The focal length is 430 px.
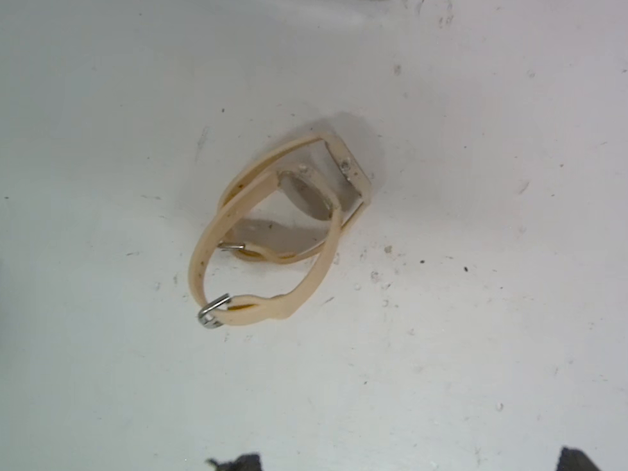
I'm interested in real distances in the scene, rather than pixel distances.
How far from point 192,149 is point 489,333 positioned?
17.8 centimetres

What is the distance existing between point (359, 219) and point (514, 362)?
109 mm

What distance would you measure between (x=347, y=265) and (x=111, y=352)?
119 mm

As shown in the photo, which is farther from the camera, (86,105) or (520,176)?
(86,105)

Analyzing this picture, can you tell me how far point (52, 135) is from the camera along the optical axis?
247 millimetres

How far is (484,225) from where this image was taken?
0.22 meters

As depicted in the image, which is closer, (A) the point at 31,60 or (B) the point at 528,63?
(B) the point at 528,63

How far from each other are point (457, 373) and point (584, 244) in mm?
97

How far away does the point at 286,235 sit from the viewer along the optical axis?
0.759 feet

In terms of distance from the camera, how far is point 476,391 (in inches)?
8.47

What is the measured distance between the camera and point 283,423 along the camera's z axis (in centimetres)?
22.6

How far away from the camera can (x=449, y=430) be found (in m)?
0.22

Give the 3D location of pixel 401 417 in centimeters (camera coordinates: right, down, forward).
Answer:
(4.6, 8.8, 21.9)

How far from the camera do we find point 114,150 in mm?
244

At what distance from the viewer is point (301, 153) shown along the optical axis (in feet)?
0.76

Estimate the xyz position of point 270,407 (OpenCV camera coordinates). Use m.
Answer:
(-0.019, 0.080, 0.227)

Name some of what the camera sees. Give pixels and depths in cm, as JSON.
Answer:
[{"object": "beige watch", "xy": [272, 230], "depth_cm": 23.2}]
